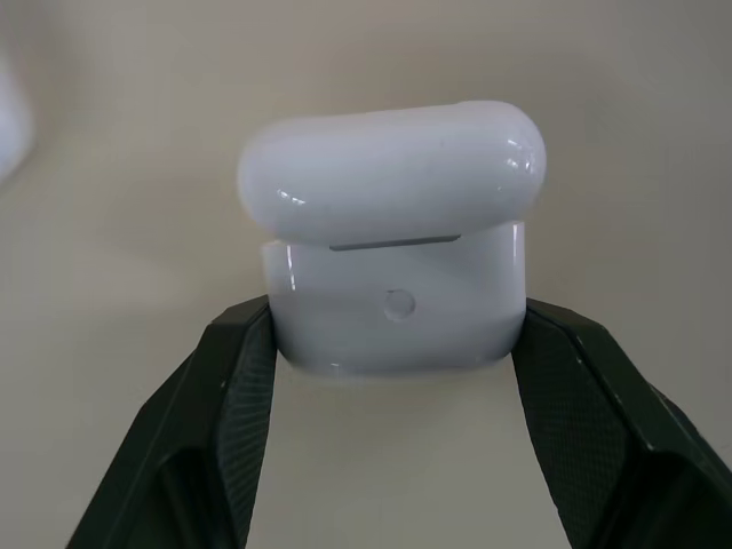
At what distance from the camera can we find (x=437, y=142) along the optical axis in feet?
0.232

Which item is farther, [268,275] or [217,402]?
[268,275]

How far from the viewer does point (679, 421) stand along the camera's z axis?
60mm

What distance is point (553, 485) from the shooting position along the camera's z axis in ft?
0.255

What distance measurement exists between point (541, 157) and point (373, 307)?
0.039 metres

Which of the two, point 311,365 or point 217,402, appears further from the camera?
point 311,365

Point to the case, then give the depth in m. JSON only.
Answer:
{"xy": [394, 241], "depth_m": 0.079}

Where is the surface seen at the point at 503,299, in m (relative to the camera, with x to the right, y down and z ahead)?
(0.025, 0.004, 0.083)

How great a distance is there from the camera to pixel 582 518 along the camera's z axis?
0.225 feet

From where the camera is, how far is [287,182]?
7.2cm

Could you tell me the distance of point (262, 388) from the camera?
0.267 ft

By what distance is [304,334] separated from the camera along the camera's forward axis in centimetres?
8.7

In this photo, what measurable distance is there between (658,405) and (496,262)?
0.033 metres

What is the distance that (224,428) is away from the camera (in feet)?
0.207

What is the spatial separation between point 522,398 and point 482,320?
2.0cm

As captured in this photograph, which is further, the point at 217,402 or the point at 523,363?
the point at 523,363

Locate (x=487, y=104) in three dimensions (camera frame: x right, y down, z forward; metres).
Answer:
(0.021, -0.030, 0.077)
